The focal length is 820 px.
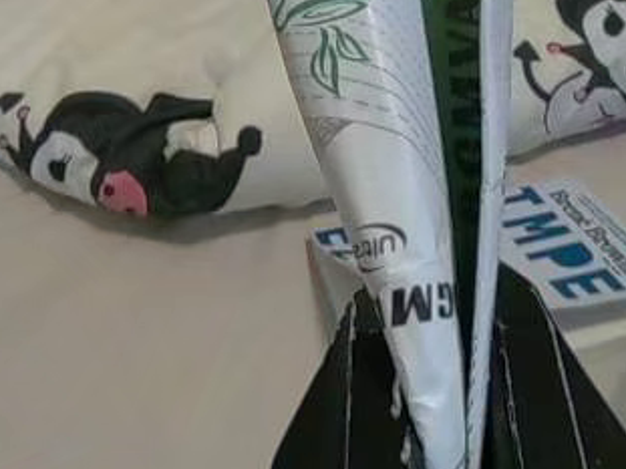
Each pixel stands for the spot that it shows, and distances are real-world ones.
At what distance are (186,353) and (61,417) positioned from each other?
0.074 metres

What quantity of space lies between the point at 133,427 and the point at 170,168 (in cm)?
15.6

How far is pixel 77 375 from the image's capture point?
0.489 meters

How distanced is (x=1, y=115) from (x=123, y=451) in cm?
25.7

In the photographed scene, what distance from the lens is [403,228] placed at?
75 mm

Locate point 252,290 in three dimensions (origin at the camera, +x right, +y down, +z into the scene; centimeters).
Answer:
(-3.7, 3.4, 52.9)

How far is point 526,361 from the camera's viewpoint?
3.20 inches

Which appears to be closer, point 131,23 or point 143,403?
point 143,403

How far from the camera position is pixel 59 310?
0.519 meters

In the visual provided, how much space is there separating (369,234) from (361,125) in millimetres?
10

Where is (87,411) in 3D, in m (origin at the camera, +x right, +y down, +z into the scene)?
(-0.122, 0.096, 0.474)

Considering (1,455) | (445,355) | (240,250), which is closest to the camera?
(445,355)

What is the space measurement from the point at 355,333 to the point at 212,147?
0.436 m

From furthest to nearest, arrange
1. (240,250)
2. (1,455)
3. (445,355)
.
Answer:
(240,250) → (1,455) → (445,355)

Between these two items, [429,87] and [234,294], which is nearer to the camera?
[429,87]

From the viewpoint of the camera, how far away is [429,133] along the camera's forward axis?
79 millimetres

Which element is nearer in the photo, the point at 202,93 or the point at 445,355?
the point at 445,355

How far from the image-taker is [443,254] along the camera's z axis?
76mm

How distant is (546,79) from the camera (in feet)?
1.835

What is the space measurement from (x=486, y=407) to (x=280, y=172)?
1.467 feet

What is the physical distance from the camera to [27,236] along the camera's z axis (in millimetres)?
558

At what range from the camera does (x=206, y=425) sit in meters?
0.467

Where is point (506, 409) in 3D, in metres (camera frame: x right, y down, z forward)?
(0.018, 0.016, 0.077)
